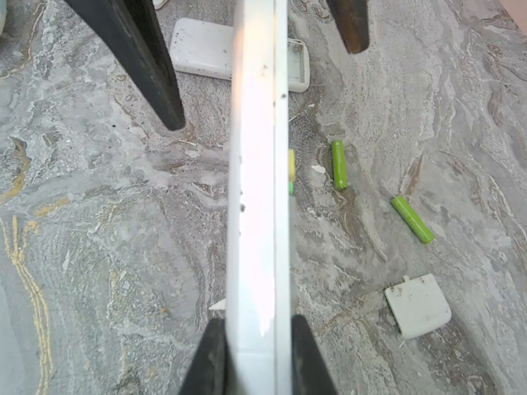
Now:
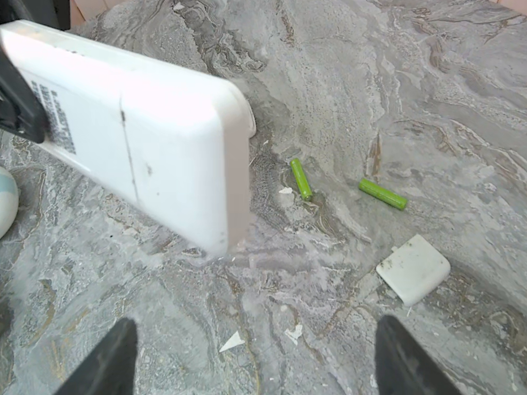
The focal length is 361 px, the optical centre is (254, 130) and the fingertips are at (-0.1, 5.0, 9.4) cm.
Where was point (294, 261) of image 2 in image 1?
[308, 247]
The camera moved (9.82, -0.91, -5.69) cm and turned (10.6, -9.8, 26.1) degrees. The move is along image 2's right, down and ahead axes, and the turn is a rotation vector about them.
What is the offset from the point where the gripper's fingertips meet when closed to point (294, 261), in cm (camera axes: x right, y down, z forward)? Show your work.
In image 1: (308, 247)
Lens distortion: small
With the camera's turn undone = (308, 247) rotated by (-10.6, 9.8, -26.1) degrees = (448, 276)
Shift in x = 448 − 294 = 154 px
Pixels from centre = 448 − 254 = 194 px
Depth = (focal length × move right − pixels from centre × move ahead) / shift = (361 × 9.82 − 194 × (-5.69)) / 154 = (3545.02 − (-1103.86)) / 154 = 4648.88 / 154 = 30.2 cm
Right of the camera ≈ 3.4 cm
Down from the camera ≈ 10.3 cm
From the fingertips = (right, down, depth) − fingertips = (3.4, 10.3, 30.2) − (-0.1, 5.0, 9.4) = (3.5, 5.3, 20.8) cm
Would closing now pinch that exact spot? no
